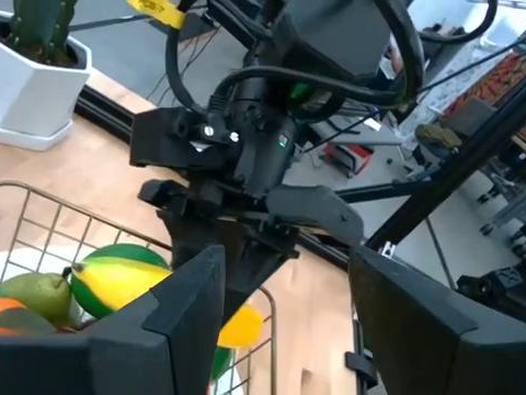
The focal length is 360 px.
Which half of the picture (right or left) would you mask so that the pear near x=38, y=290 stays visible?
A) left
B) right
B)
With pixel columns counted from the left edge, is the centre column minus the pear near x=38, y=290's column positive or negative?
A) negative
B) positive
B)
